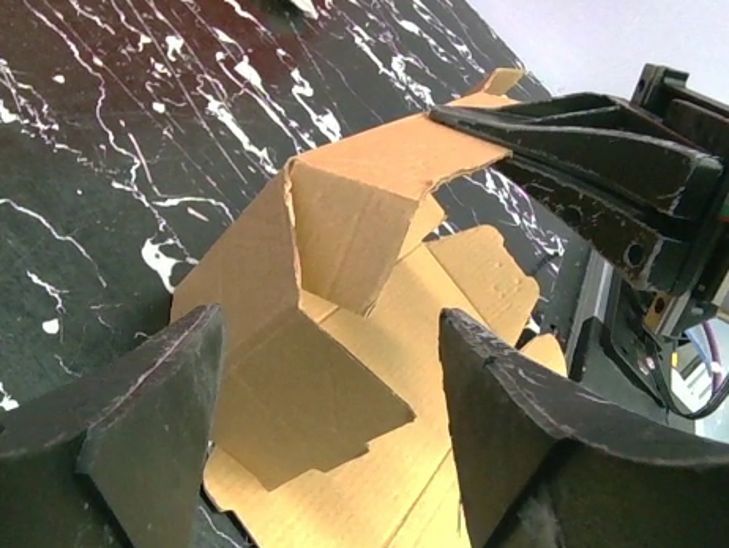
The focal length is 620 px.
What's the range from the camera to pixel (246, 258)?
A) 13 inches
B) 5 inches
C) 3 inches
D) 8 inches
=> D) 8 inches
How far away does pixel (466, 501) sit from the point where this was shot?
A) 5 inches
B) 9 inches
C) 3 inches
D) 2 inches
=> A) 5 inches
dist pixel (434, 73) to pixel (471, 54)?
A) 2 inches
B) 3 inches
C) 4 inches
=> C) 4 inches
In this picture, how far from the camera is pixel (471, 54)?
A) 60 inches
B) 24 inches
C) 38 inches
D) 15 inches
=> B) 24 inches
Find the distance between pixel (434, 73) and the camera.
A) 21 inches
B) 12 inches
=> A) 21 inches
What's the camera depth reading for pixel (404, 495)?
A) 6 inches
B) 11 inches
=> B) 11 inches
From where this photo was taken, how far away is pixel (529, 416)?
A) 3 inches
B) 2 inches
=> A) 3 inches
